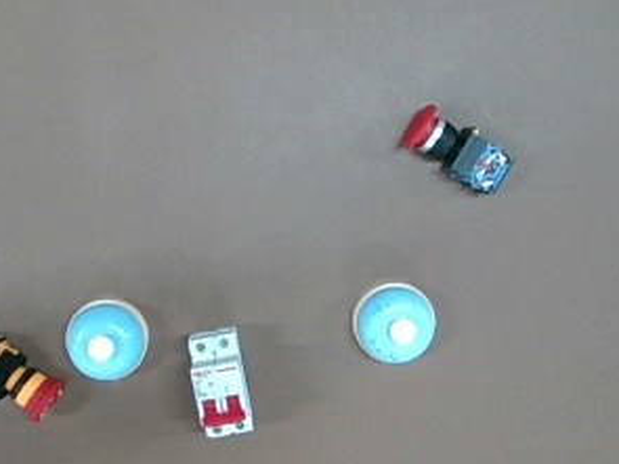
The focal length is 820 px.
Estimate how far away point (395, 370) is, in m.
0.654
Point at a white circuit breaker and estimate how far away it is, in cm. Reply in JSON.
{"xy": [212, 351], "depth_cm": 60.6}
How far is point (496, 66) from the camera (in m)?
0.631
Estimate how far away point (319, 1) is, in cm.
62.6
